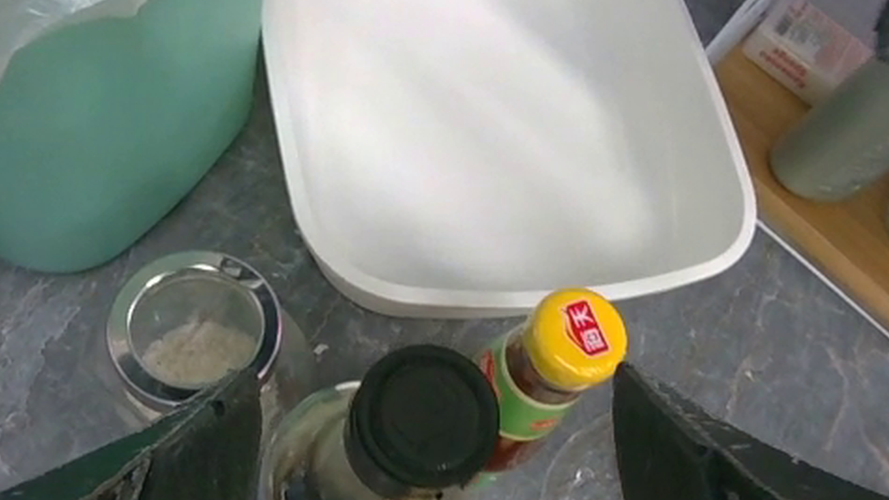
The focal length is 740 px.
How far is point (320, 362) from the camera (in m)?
0.411
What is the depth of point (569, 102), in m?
0.533
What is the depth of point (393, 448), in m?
0.148
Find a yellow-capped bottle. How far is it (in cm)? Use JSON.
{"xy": [569, 347], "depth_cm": 23.5}
